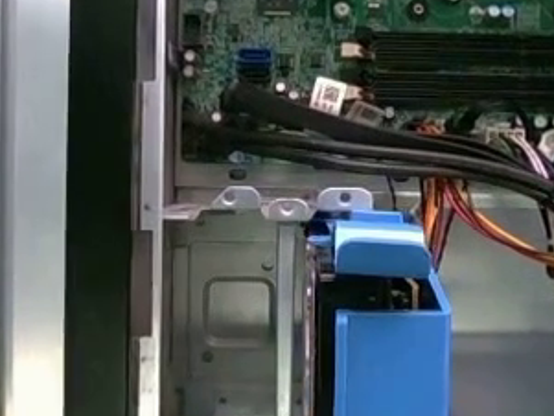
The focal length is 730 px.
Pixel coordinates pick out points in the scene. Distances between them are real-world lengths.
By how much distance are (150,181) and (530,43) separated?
0.743 ft

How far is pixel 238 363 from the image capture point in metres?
0.383

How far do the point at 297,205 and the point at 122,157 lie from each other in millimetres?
54

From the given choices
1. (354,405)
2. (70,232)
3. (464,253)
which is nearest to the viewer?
(354,405)

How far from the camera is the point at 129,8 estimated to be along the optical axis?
0.694ft

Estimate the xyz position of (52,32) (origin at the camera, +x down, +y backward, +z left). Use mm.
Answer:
(-93, -387, 118)

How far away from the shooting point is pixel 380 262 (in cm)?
12.5

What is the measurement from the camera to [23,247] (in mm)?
391

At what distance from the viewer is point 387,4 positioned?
14.21 inches

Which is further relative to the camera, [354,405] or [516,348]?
[516,348]

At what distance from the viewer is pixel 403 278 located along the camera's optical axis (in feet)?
0.428

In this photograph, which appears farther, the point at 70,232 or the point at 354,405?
the point at 70,232

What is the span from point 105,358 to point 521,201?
24.5 centimetres

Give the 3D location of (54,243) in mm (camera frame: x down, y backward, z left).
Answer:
(18, -390, 116)

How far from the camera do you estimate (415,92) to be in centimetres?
35.6

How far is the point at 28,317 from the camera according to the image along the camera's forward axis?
0.392m

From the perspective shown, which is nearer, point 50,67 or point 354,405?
point 354,405

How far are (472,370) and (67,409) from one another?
0.235 meters

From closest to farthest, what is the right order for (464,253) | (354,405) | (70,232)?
(354,405) < (70,232) < (464,253)

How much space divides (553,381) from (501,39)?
181mm

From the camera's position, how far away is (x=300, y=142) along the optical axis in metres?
0.300

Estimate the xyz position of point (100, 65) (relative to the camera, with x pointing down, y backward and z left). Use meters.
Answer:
(-0.041, -0.212, 0.051)

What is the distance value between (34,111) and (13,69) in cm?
2.5
